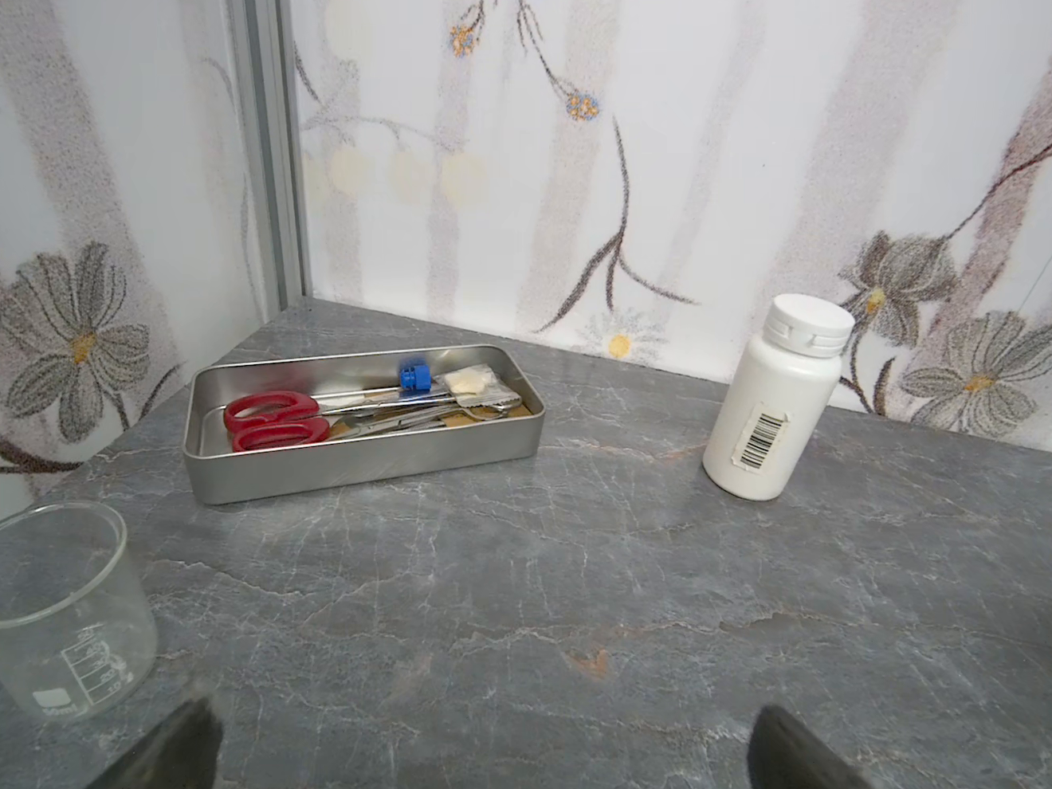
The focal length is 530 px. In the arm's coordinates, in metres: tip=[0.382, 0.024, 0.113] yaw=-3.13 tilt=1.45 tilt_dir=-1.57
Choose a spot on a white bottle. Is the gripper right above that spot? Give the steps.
White bottle: pixel (766, 413)
Where the gripper would land: below the image
Gap right in the image ≈ 0.164 m
Gap up in the image ≈ 0.193 m
Image right, in the arm's axes = (cos(yaw), sin(yaw)) = (cos(-3.13), sin(-3.13)) = (-1.000, -0.012)
Image up, in the arm's axes = (-sin(yaw), cos(yaw)) = (0.012, -1.000)
Move = gap right × image right + gap up × image up = 0.164 × (-1.000, -0.012) + 0.193 × (0.012, -1.000) = (-0.162, -0.195) m
New position = tip + move = (0.382, 0.024) + (-0.162, -0.195) = (0.220, -0.171) m
Length of the move = √((-0.162)² + (-0.195)²) = 0.254 m
Lined up (within 0.02 m)? 0.254 ≥ 0.02, so no
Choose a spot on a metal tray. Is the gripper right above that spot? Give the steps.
Metal tray: pixel (359, 466)
Where the gripper would land: below the image
Gap right in the image ≈ -0.055 m
Gap up in the image ≈ 0.182 m
Image right, in the arm's axes = (cos(yaw), sin(yaw)) = (cos(-3.13), sin(-3.13)) = (-1.000, -0.012)
Image up, in the arm's axes = (-sin(yaw), cos(yaw)) = (0.012, -1.000)
Move = gap right × image right + gap up × image up = -0.055 × (-1.000, -0.012) + 0.182 × (0.012, -1.000) = (0.057, -0.181) m
New position = tip + move = (0.382, 0.024) + (0.057, -0.181) = (0.439, -0.157) m
Length of the move = √(0.057² + (-0.181)²) = 0.190 m
Lined up (within 0.02 m)? 0.190 ≥ 0.02, so no
